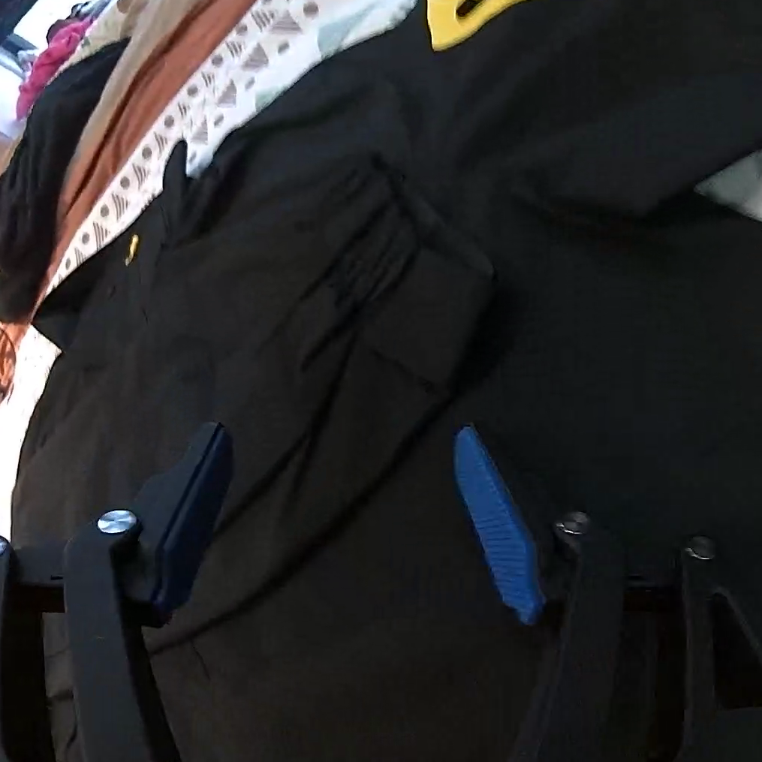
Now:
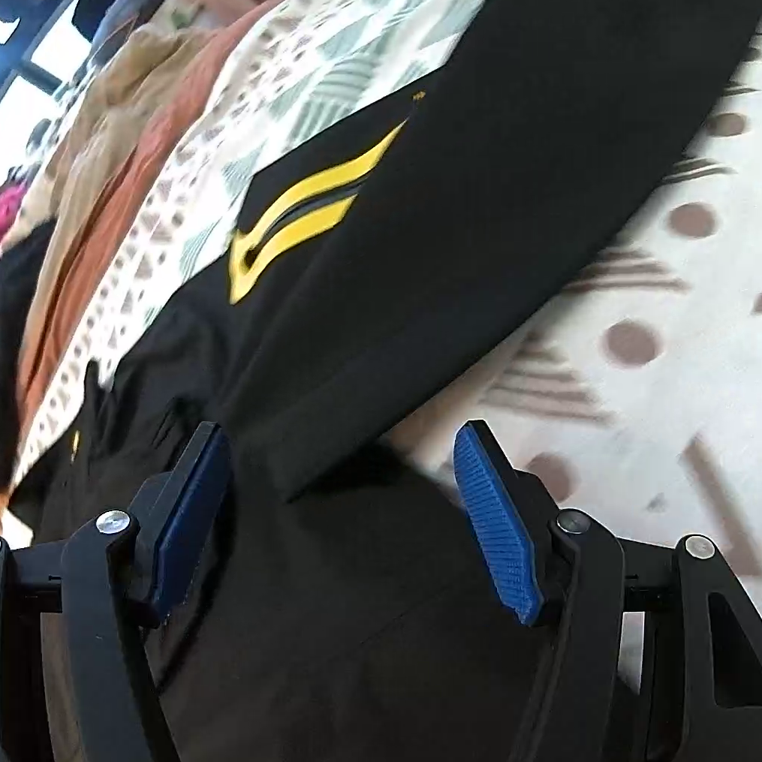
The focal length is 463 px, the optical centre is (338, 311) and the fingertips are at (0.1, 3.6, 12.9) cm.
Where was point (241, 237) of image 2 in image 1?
out of view
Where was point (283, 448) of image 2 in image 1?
[576, 165]
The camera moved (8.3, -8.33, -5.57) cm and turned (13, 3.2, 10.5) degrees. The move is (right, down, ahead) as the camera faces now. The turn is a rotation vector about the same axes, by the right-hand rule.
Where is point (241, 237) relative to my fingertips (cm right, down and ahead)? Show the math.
In image 1: out of view, so can't triangulate
Estimated depth ≈ 30.2 cm
Right of the camera ≈ -6.5 cm
Down from the camera ≈ -4.9 cm
Offset = (right, down, depth) - fingertips = (-6.5, -4.9, 30.2) - (0.1, 3.6, 12.9) = (-6.6, -8.5, 17.3) cm
Between the fingers? no
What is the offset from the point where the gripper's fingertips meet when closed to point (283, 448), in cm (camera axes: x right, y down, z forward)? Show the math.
In image 1: (576, 165)
Lens distortion: too large to triangulate
Estimated depth ≈ 18.8 cm
Right of the camera ≈ -2.3 cm
Down from the camera ≈ 5.8 cm
Offset = (right, down, depth) - fingertips = (-2.3, 5.8, 18.8) - (0.1, 3.6, 12.9) = (-2.4, 2.2, 5.9) cm
Between the fingers? no
